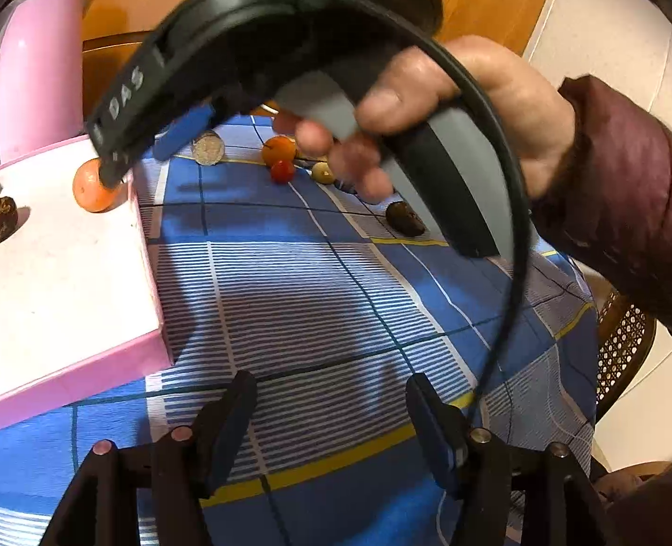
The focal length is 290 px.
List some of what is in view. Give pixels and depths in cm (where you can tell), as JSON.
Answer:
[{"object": "orange", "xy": [93, 188], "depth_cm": 14.7}, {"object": "small pale fruit", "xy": [323, 173]}, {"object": "dark fruit", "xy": [405, 219], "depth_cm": 28.5}, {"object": "tray", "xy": [50, 278]}, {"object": "red tomato", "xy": [282, 171], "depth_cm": 28.3}, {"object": "cane chair", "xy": [624, 343]}]

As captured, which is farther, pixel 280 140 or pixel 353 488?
pixel 280 140

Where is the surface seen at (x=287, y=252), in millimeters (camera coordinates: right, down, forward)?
(-34, -15, 204)

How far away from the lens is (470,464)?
6.1 centimetres

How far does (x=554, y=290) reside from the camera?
33.3 centimetres

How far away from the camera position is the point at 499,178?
0.094 metres

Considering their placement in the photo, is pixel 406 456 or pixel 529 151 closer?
pixel 529 151

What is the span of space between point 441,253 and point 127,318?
275 millimetres

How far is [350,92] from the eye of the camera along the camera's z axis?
91 millimetres

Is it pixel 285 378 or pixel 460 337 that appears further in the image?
pixel 460 337

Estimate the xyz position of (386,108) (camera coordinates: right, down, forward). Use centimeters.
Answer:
(1.7, -5.5, 8.4)

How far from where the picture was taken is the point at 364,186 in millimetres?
112

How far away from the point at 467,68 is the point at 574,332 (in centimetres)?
36.6

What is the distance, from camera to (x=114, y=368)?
84mm

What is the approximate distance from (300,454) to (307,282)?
108 mm

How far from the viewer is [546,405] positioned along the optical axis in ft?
0.593

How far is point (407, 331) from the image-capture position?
17.7 centimetres

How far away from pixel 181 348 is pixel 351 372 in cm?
8.5
